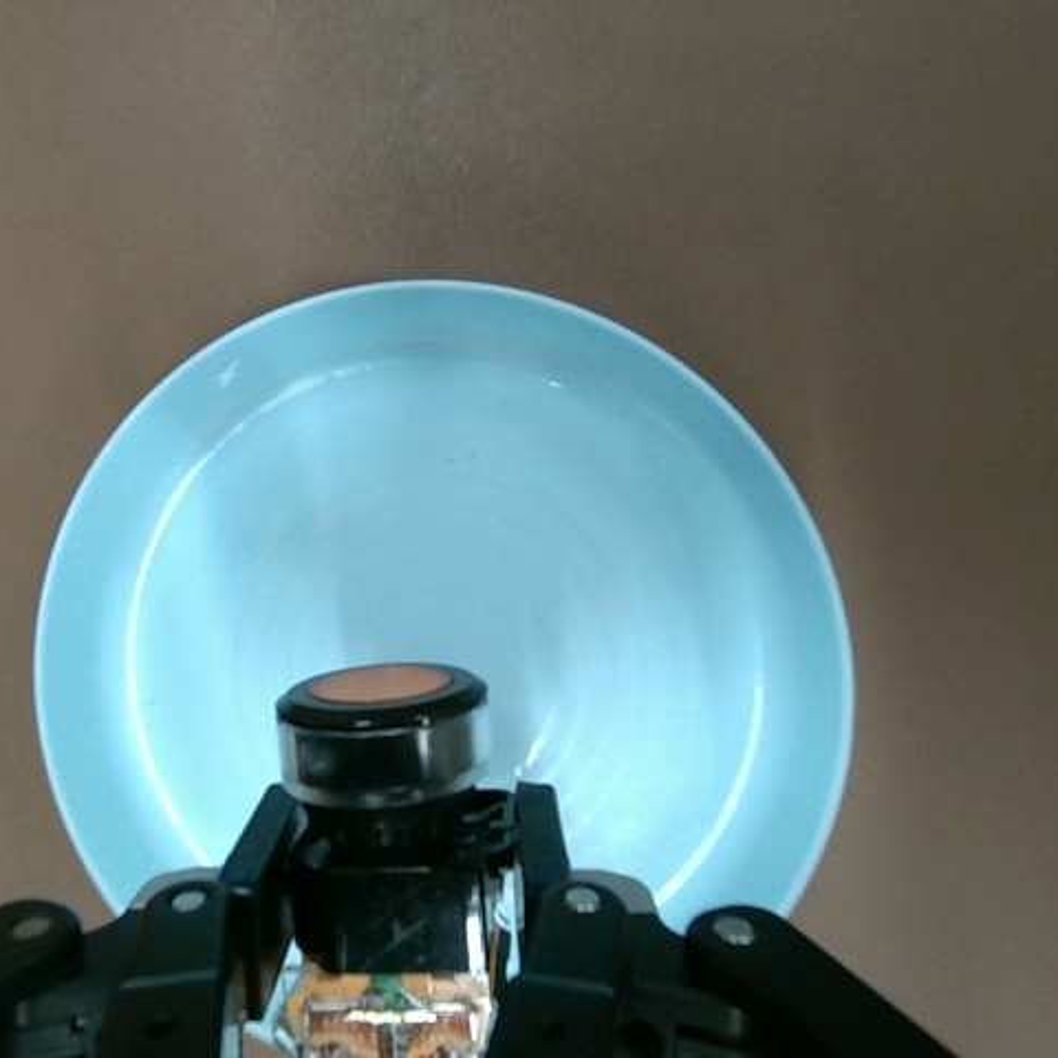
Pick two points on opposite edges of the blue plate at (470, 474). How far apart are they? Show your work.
Real size ≈ 18.2 cm
Opposite edges: (44, 586), (842, 614)
Apparent size = √((842 − 44)² + (614 − 586)²) = 798 px
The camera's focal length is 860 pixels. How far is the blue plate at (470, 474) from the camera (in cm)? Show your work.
Distance from the camera = focal length × real size / apparent size = 860 × 18.2 / 798 = 19.6 cm
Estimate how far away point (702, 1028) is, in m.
0.104
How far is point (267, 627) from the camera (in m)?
0.210
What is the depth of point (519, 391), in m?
0.197
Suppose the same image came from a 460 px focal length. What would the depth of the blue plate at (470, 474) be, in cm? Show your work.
Distance from the camera = focal length × real size / apparent size = 460 × 18.2 / 798 = 10.5 cm
